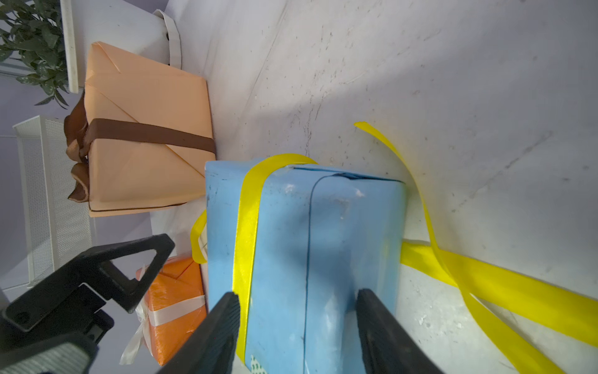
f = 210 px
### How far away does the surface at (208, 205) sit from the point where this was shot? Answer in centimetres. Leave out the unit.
16.8

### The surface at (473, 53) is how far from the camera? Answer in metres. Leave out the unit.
0.116

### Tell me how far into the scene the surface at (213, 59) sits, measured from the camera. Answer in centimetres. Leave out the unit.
30.4

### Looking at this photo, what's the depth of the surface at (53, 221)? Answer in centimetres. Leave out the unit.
41.7

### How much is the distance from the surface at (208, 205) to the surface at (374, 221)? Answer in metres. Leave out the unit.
0.127

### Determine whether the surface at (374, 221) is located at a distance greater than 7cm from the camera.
yes

